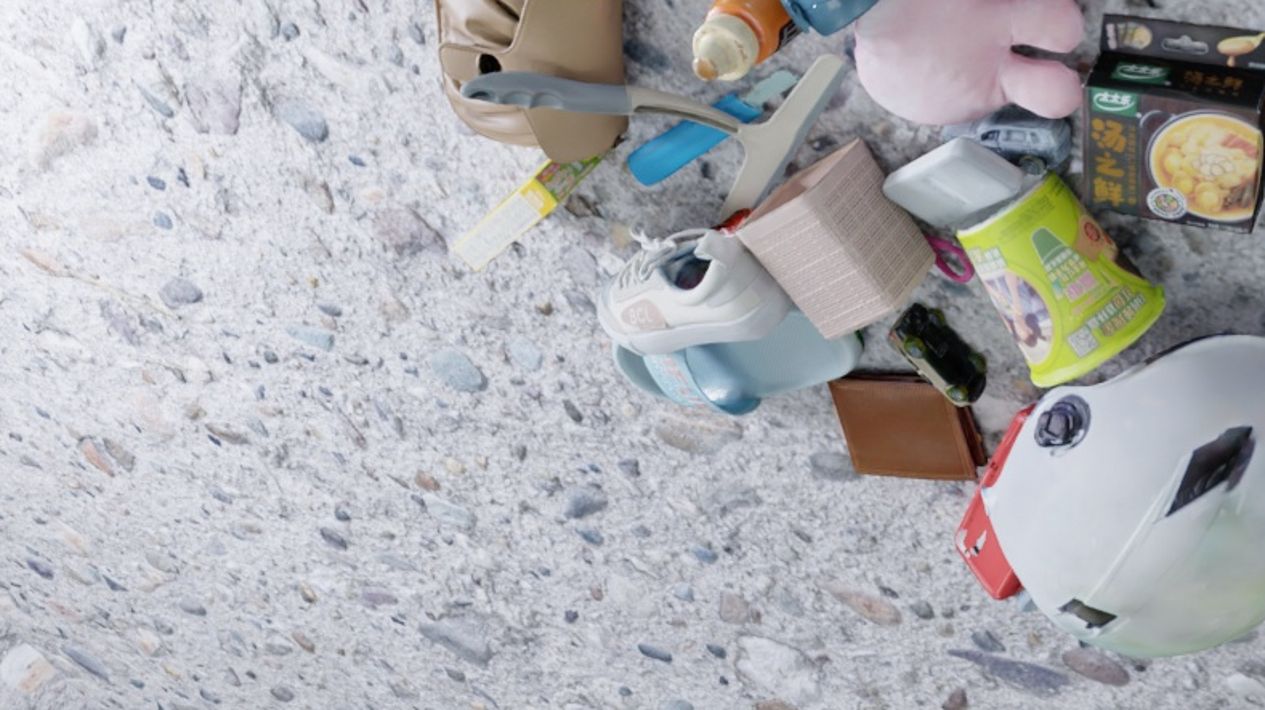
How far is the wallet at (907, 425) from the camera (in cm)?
122.6
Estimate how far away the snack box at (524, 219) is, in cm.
120.5
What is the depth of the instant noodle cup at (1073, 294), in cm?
101.9
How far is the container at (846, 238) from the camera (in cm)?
108.0
